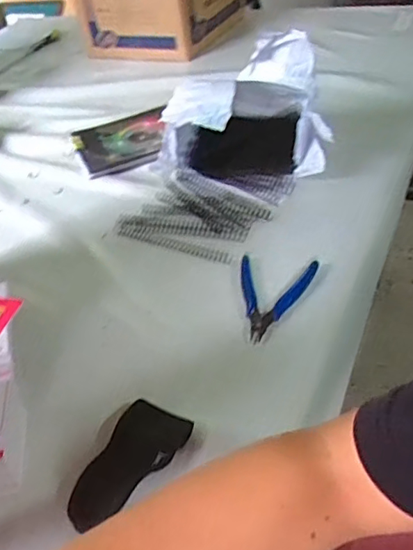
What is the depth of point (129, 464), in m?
0.433
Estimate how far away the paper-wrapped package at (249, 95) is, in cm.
74.2
